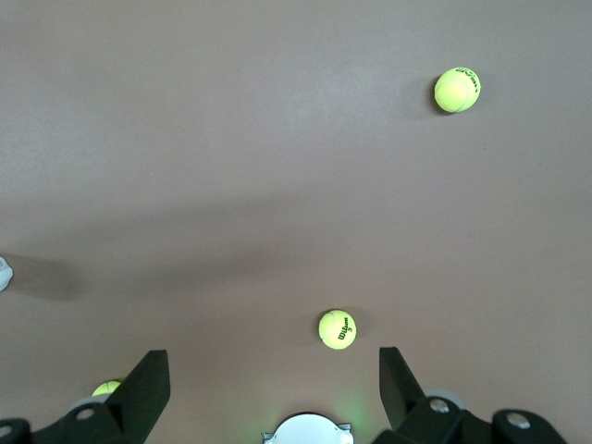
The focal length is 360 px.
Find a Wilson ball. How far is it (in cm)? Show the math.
Pixel: (457, 90)
Edges: (447, 70), (466, 109)
Size in the image = √((466 - 447)² + (109 - 70)²) = 43 px
True size ≈ 6.5 cm
Distance from the camera = focal length × true size / size in the image = 360 × 6.5 / 43 = 54.4 cm
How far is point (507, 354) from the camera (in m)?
0.705
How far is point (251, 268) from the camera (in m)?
0.661
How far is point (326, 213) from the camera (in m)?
0.638
